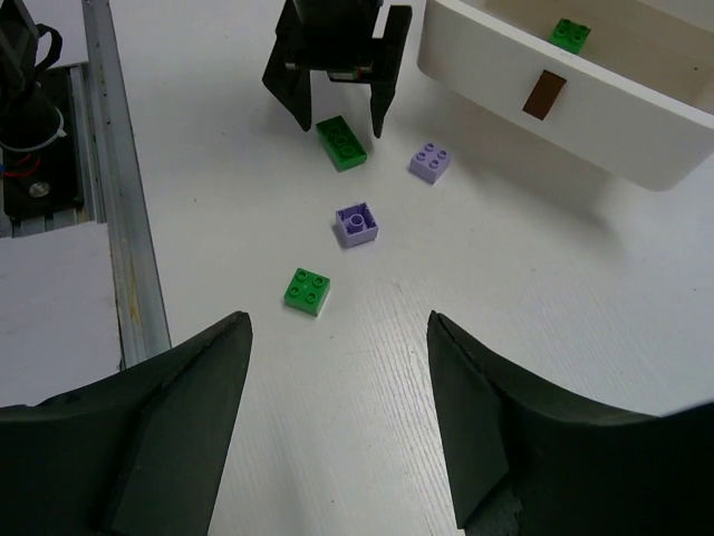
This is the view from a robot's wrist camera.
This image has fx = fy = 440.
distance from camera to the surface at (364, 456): 35 cm
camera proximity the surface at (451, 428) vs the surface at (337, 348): The surface at (451, 428)
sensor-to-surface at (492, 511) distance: 8 cm
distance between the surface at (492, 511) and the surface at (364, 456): 28 cm
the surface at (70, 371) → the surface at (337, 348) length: 22 cm
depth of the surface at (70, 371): 36 cm
